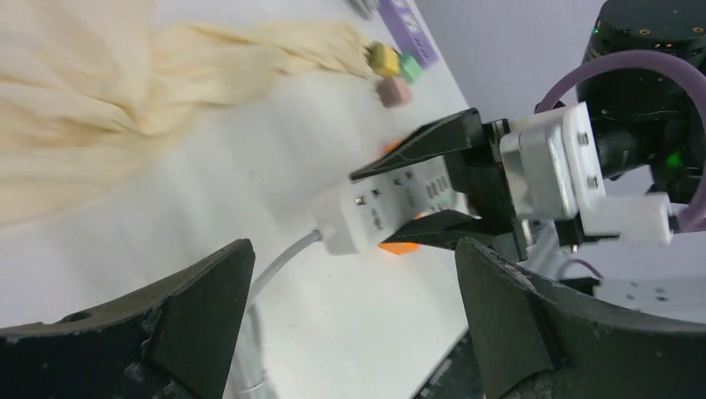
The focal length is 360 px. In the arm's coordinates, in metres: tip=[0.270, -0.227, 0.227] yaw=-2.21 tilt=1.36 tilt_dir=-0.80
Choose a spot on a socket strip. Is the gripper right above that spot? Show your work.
Socket strip: at (371, 205)
Going straight down, the gripper lands at: (205, 307)
Offset right in the image ≈ 0.068 m
Offset up in the image ≈ 0.062 m
Image right, in the arm's axes = (cos(yaw), sin(yaw)) = (cos(-2.21), sin(-2.21)) = (-0.597, -0.803)
Image up, in the arm's axes = (-sin(yaw), cos(yaw)) = (0.803, -0.597)
Move = offset right * image right + offset up * image up = 0.068 * (-0.597, -0.803) + 0.062 * (0.803, -0.597) = (0.009, -0.092) m
Target = tip + move = (0.270, -0.227) + (0.009, -0.092) = (0.279, -0.319) m
Distance to move = sqrt(0.009^2 + (-0.092)^2) = 0.092 m
Lined up (within 0.02 m)? 0.092 >= 0.02, so no
